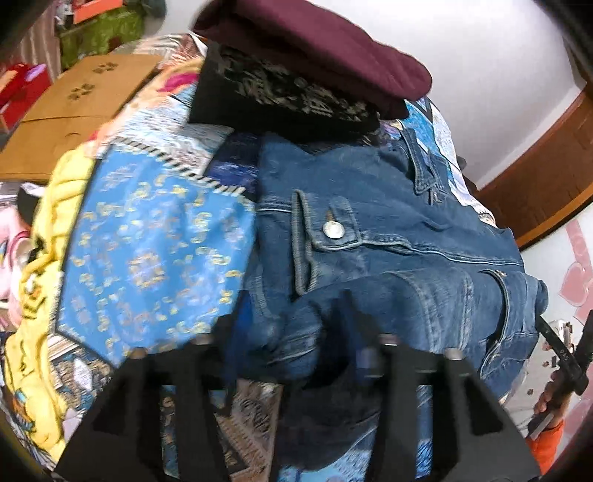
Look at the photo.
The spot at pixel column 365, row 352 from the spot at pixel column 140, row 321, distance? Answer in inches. 6.7 inches.
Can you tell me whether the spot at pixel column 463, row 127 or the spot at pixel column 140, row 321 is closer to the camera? The spot at pixel column 140, row 321.
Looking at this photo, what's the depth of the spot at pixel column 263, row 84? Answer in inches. 7.9 inches.
